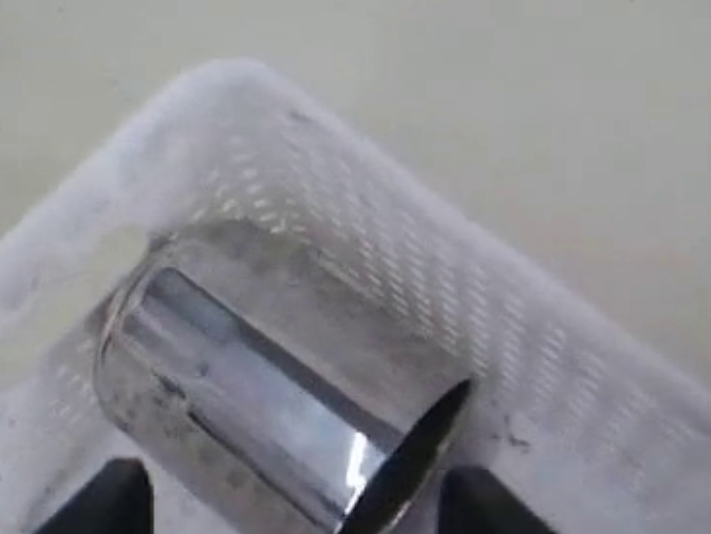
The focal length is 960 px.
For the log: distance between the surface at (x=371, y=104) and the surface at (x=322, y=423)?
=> 0.137 m
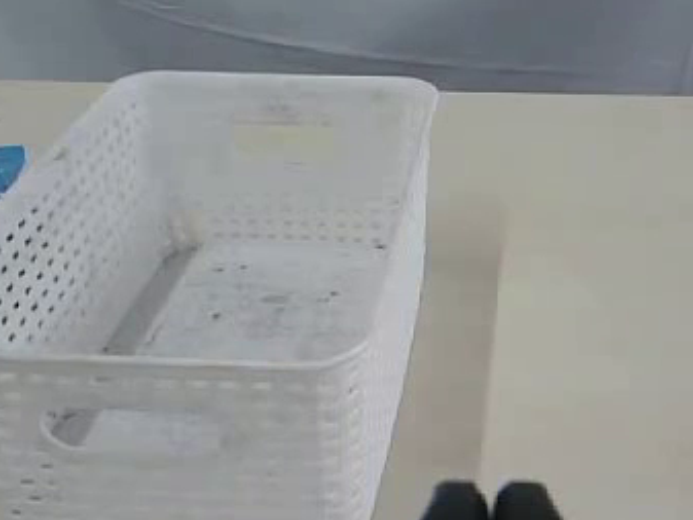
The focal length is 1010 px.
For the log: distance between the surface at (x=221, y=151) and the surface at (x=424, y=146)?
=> 0.121 m
